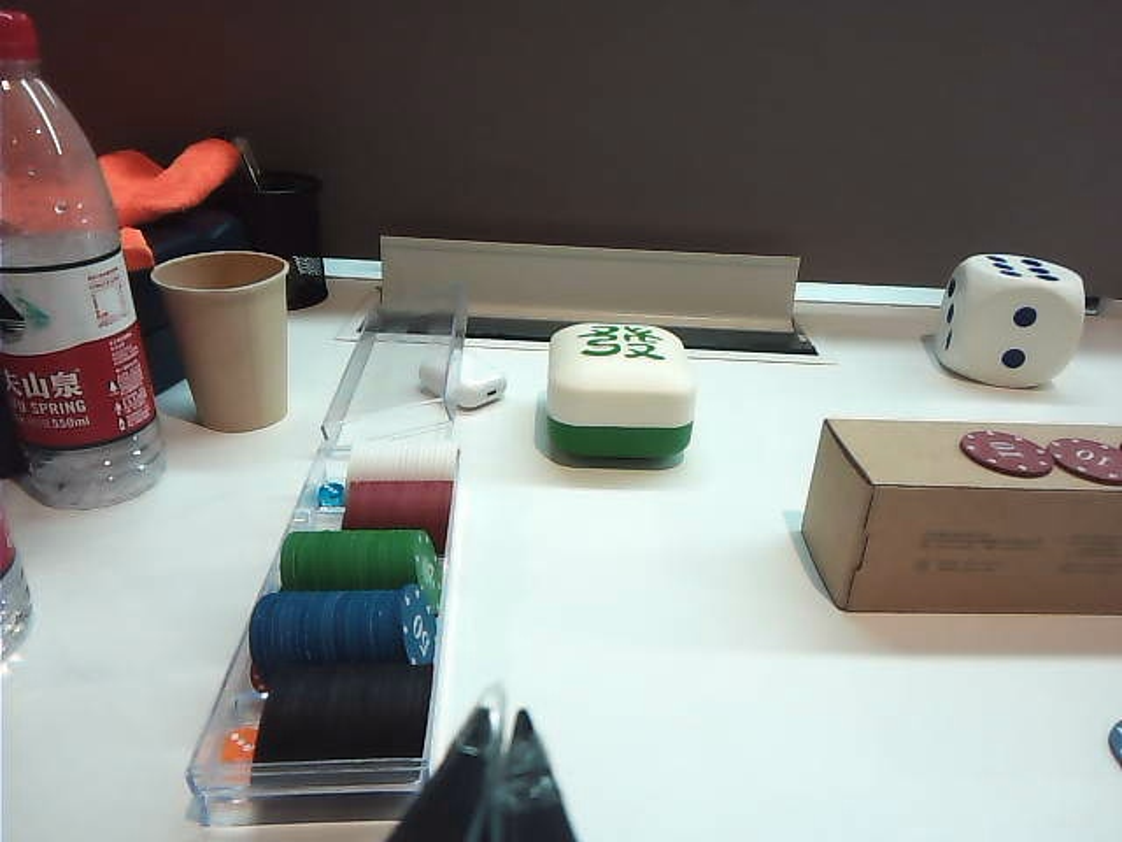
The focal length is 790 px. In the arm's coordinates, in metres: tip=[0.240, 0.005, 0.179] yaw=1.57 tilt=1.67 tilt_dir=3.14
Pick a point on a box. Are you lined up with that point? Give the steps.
Box: pixel (982, 527)
Where the gripper would land if it went straight down: below the image
Error right in the image ~ 0.188 m
Error up in the image ~ 0.233 m
Image right, in the arm's axes = (cos(yaw), sin(yaw)) = (cos(1.57), sin(1.57)) = (0.001, 1.000)
Image up, in the arm's axes = (-sin(yaw), cos(yaw)) = (-1.000, 0.001)
Move = error right * image right + error up * image up = 0.188 * (0.001, 1.000) + 0.233 * (-1.000, 0.001) = (-0.233, 0.188) m
Target = tip + move = (0.240, 0.005) + (-0.233, 0.188) = (0.007, 0.193) m
Length of the move = sqrt((-0.233)**2 + 0.188**2) = 0.299 m
Lined up (within 0.02 m)? 0.299 >= 0.02, so no
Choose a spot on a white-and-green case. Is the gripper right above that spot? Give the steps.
White-and-green case: pixel (619, 390)
Where the gripper would land if it went straight down: below the image
Error right in the image ~ 0.033 m
Error up in the image ~ 0.348 m
Image right, in the arm's axes = (cos(yaw), sin(yaw)) = (cos(1.57), sin(1.57)) = (0.001, 1.000)
Image up, in the arm's axes = (-sin(yaw), cos(yaw)) = (-1.000, 0.001)
Move = error right * image right + error up * image up = 0.033 * (0.001, 1.000) + 0.348 * (-1.000, 0.001) = (-0.348, 0.033) m
Target = tip + move = (0.240, 0.005) + (-0.348, 0.033) = (-0.108, 0.038) m
Length of the move = sqrt((-0.348)**2 + 0.033**2) = 0.350 m
Lined up (within 0.02 m)? 0.350 >= 0.02, so no
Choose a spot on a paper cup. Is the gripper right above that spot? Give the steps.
Paper cup: pixel (223, 334)
Where the gripper would land if it went straight down: below the image
Error right in the image ~ -0.193 m
Error up in the image ~ 0.367 m
Image right, in the arm's axes = (cos(yaw), sin(yaw)) = (cos(1.57), sin(1.57)) = (0.001, 1.000)
Image up, in the arm's axes = (-sin(yaw), cos(yaw)) = (-1.000, 0.001)
Move = error right * image right + error up * image up = -0.193 * (0.001, 1.000) + 0.367 * (-1.000, 0.001) = (-0.367, -0.193) m
Target = tip + move = (0.240, 0.005) + (-0.367, -0.193) = (-0.127, -0.188) m
Length of the move = sqrt((-0.367)**2 + (-0.193)**2) = 0.415 m
Lined up (within 0.02 m)? 0.415 >= 0.02, so no
